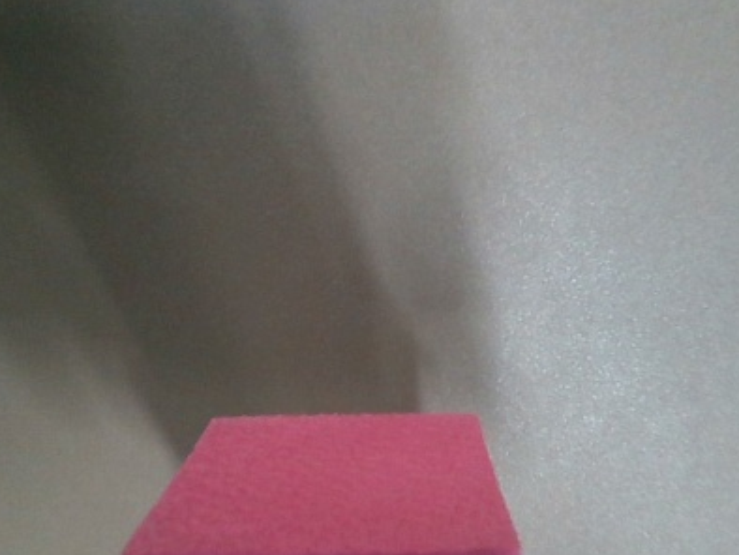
From the look of it, the spot at <542, 261> is 7 inches from the camera.
Along the camera's viewing axis, the spot at <143, 537> is 4 inches out.
The distance between the lens and the spot at <509, 162> is 7 inches.
The spot at <561, 379> sits 8 inches from the camera.
The segment joining the spot at <143, 537> and the spot at <441, 295> has a length of 4 inches.
Seen from the camera, the spot at <441, 295> lies at a depth of 8 inches.
From the look of it, the spot at <734, 529> is 8 inches from the camera.
The distance between the camera and the spot at <709, 415> comes out to 8 inches.
